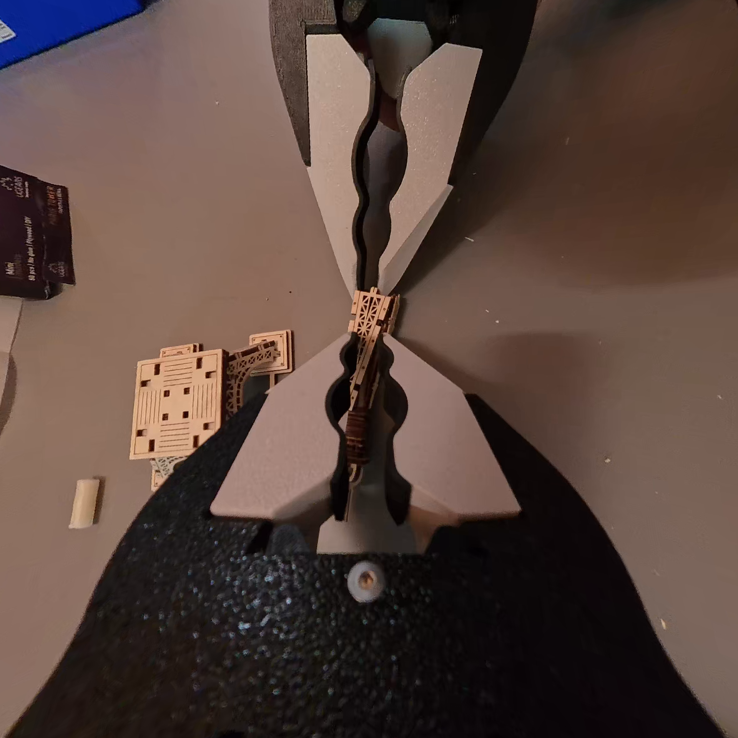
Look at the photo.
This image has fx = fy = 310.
- Say whether point column 707, row 263 is located less than 7 cm from the camera that shot this. Yes or no?
= no
- Camera distance of point column 105, row 143 in centimetres? Number only.
= 24.2
- Please compute the straight-line distance between point column 281, row 579 and point column 105, row 143. [centimetres] Number only.
= 34.3
- Could you work out the distance between point column 186, row 465 and point column 108, row 504 in centimetres? Number only.
= 16.0
- Which sits further from the lens, point column 108, row 504 or point column 276, row 141?
= point column 276, row 141
- What depth would a depth sensor at the camera report for point column 281, row 579 in centimetres? Number only.
= 5.0
- Who's farther from the camera here, point column 599, row 398 or point column 186, row 465?
= point column 599, row 398
